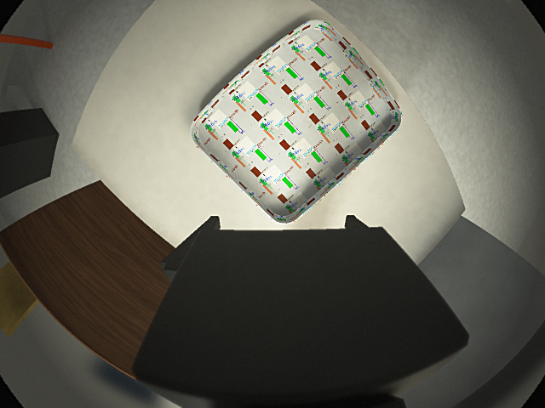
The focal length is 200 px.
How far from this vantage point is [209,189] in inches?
12.70

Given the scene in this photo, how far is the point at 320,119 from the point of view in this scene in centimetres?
28.1

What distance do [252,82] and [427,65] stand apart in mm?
1557

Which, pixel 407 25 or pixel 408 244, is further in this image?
pixel 407 25

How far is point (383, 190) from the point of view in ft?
1.065

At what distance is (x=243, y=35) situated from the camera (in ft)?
0.764

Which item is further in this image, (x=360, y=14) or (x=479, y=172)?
(x=479, y=172)

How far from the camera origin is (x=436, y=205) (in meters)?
0.336

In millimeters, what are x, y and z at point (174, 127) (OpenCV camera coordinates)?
(-161, -125, 284)

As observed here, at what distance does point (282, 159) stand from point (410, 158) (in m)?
0.239

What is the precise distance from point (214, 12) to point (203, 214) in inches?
14.20

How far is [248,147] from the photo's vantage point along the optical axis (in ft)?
0.972

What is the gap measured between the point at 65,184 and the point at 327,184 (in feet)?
7.414

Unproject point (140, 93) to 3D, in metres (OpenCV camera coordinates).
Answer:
(-0.231, -0.192, 0.259)

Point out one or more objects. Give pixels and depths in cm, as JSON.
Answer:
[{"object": "tray", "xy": [297, 121], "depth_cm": 28.3}]

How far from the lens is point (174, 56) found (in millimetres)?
240

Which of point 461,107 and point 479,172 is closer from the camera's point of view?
point 461,107

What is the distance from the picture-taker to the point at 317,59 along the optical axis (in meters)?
0.246
